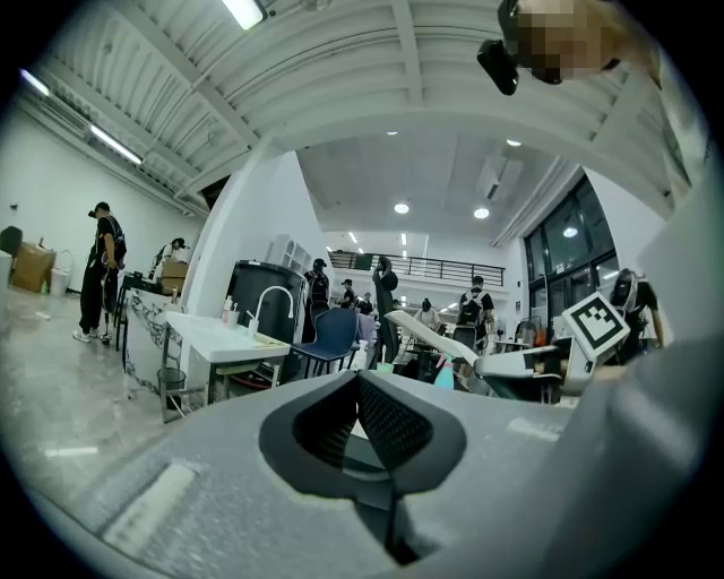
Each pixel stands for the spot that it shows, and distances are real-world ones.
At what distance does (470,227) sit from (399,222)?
2828 millimetres

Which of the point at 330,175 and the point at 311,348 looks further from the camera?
the point at 330,175

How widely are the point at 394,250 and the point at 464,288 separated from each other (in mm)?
3111

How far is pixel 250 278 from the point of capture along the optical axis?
4.310 ft

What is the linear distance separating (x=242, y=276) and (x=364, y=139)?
196.78 inches

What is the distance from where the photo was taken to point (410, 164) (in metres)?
4.435

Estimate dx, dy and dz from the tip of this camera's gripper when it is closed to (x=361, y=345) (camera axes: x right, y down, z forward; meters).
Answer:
(0.004, 0.191, 0.596)

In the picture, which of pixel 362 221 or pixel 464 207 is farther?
pixel 362 221

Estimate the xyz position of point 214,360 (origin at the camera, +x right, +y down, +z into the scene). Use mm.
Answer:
(-536, 269, 497)

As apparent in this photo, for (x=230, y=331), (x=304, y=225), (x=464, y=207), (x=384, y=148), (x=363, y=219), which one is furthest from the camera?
(x=363, y=219)

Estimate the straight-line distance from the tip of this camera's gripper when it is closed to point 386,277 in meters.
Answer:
0.891

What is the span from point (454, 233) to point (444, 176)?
243.6 centimetres

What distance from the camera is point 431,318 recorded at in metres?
3.346

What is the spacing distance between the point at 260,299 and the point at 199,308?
0.618 m

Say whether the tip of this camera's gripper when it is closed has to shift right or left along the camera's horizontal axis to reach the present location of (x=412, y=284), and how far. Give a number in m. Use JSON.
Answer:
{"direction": "right", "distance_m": 1.940}

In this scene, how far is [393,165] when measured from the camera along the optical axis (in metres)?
4.600

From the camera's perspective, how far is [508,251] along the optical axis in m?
5.176

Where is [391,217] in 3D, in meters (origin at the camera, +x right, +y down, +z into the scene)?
(1.351, -2.861, 6.554)

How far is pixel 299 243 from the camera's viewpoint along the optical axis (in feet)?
11.067

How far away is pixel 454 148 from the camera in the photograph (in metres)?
3.557

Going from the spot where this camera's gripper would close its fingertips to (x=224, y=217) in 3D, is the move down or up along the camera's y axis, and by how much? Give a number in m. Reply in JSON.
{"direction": "up", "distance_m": 0.646}

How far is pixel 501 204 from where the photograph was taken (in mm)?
4397

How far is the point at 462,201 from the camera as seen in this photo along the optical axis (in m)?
5.113

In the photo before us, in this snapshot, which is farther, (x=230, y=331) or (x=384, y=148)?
(x=384, y=148)

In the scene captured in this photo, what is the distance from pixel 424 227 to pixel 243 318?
22.632ft

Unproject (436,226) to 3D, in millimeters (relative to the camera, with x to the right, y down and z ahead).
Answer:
(3100, -2467, 6280)

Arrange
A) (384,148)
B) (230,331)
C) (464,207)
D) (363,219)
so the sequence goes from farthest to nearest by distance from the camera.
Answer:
(363,219), (464,207), (384,148), (230,331)
